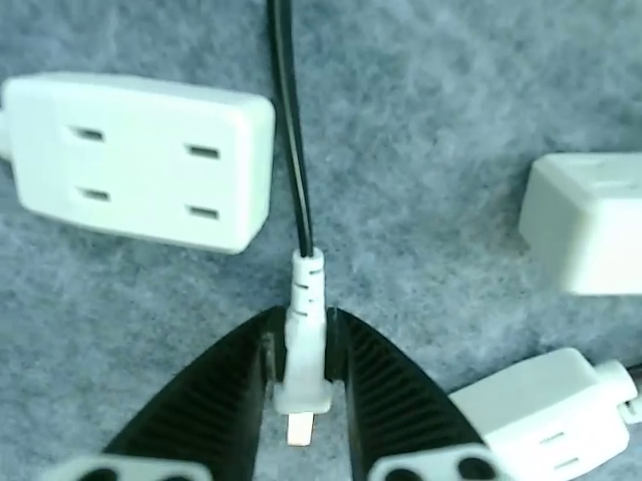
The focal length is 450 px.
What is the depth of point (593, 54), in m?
0.10
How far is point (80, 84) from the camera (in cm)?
8.6
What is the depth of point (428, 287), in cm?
12.3
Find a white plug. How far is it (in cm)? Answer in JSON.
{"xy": [303, 346], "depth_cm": 11.2}
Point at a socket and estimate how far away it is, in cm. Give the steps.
Position in the image: (135, 161)
Edges: (121, 235), (145, 78)
Span in pixels = √((145 − 121)² + (235 − 78)²) = 159 px
True span ≈ 3.3 cm
Distance = focal length × true span ÷ span in pixels = 450 × 3.3 ÷ 159 = 9.3 cm
